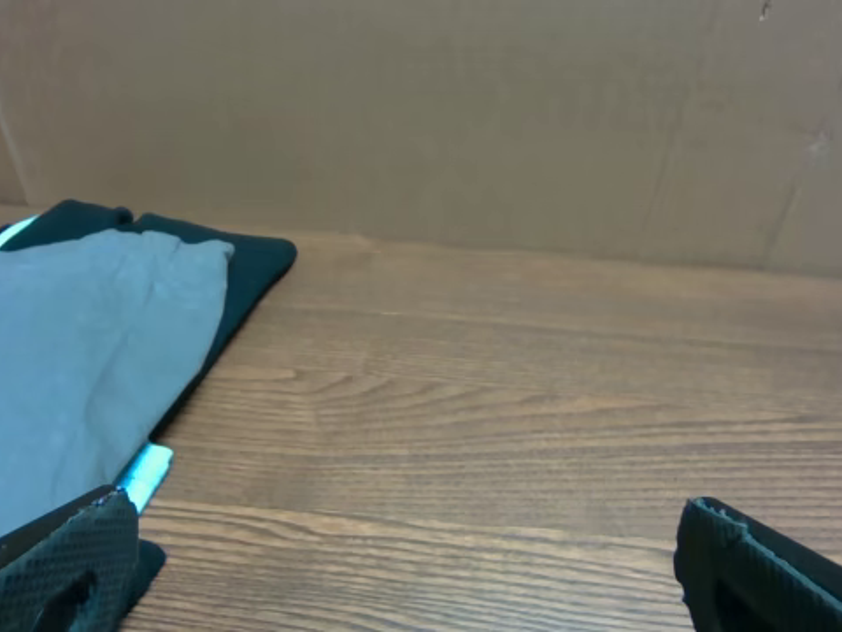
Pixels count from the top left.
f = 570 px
Q: Determine the left-right offset of the black garment located at (262, 260) from the fingertips. Answer in cm. Roughly is fine.
A: left: 13 cm
Q: Determine the left-right offset of the grey cloth located at (28, 350) from the fingertips. Answer in cm. Roughly is fine.
A: left: 21 cm
Q: how far in front of the tool tip is the grey cloth located at (28, 350), along the approach
Answer in cm. Roughly is fine.
A: 20 cm
Q: I need the approach-axis distance from the fingertips to the black garment located at (262, 260). Answer in cm. Roughly is fine.
A: 40 cm
